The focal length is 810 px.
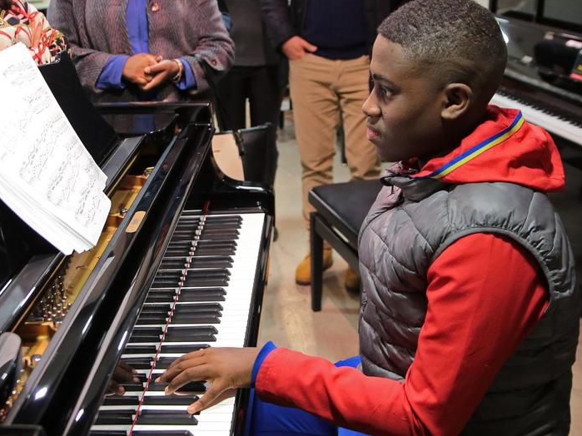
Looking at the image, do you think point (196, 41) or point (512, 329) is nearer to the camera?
point (512, 329)

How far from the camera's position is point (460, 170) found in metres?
1.21

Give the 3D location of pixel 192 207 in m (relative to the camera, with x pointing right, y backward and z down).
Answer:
(-0.25, -2.06, -0.03)

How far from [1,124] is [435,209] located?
0.70 m

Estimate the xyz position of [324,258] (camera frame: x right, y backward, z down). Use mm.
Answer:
(145, -3626, 179)

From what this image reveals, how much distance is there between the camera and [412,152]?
50.1 inches

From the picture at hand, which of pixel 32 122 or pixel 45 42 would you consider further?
pixel 45 42

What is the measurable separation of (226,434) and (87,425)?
27cm

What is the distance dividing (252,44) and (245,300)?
2475 mm

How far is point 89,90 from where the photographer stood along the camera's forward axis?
261 cm

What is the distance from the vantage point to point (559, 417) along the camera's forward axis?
4.36 ft

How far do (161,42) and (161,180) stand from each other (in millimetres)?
1151

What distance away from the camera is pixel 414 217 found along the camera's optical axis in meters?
1.23

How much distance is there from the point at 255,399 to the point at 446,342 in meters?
0.63

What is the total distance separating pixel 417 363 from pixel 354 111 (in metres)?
2.42

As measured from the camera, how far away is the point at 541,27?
340 centimetres

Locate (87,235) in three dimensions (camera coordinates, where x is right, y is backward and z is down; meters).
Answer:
(-0.35, -1.38, 0.03)

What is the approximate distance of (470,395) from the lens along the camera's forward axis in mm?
1159

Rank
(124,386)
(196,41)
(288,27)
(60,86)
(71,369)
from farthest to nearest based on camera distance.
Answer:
(288,27) → (196,41) → (60,86) → (124,386) → (71,369)

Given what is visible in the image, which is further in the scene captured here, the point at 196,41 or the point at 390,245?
the point at 196,41

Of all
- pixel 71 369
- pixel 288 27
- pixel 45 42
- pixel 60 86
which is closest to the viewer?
pixel 71 369

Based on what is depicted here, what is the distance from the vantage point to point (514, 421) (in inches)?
50.7

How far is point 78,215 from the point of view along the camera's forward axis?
1.40 m
